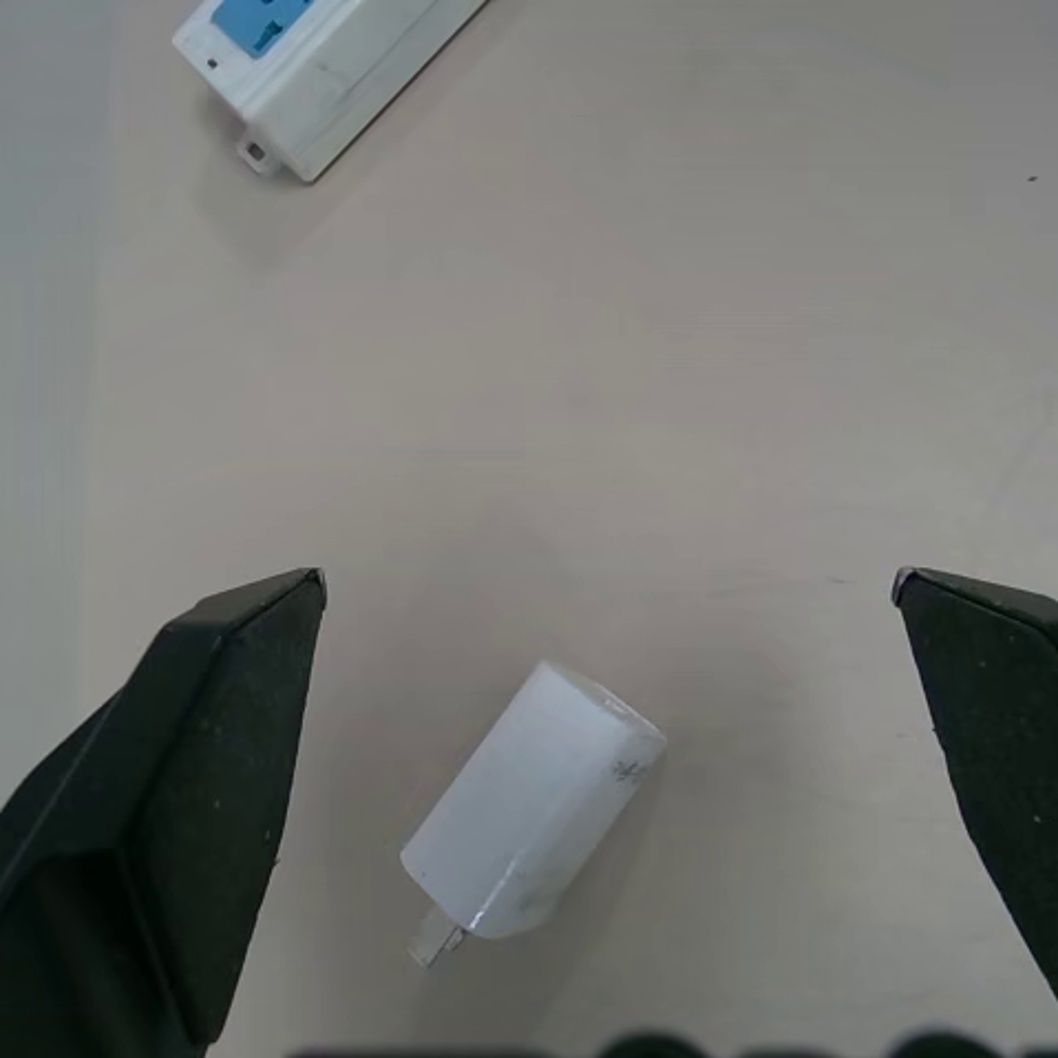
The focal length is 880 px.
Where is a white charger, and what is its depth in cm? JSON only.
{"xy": [531, 829], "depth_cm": 13.7}
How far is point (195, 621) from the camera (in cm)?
7.8
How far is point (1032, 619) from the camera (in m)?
0.078
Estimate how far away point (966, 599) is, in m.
0.089
